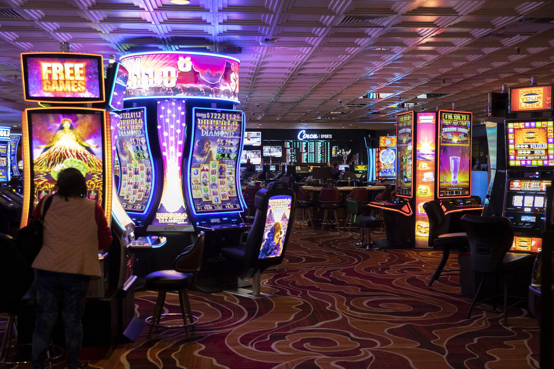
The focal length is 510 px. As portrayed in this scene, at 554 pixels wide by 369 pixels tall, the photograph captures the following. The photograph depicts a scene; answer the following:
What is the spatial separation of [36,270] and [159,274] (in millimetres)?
965

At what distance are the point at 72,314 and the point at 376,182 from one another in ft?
37.4

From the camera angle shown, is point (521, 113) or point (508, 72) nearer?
point (521, 113)

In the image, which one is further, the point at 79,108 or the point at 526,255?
the point at 526,255

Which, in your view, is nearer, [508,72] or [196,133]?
[196,133]

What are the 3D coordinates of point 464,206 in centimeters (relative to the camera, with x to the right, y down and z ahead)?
(299, 34, 810)

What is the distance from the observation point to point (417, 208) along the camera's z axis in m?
8.21

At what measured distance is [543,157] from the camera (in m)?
5.11

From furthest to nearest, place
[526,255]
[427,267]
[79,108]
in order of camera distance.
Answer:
[427,267] > [526,255] > [79,108]

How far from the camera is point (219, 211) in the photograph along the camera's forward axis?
19.0 ft

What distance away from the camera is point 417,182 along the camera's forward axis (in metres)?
8.17

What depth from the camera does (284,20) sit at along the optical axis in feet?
19.7

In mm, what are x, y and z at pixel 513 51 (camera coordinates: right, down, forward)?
(3566, -2006, 7665)

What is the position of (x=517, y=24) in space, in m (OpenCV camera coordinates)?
(2.92, -1.95, 6.18)

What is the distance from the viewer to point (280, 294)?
17.6 feet

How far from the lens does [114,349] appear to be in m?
3.72

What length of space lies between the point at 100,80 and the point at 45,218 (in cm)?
111

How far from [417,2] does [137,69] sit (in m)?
3.19

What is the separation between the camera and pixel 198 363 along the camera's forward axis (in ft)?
11.4

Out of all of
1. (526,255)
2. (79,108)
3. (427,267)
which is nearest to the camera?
(79,108)

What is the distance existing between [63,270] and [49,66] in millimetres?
1507

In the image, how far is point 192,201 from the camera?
223 inches

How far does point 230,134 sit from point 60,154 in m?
2.52
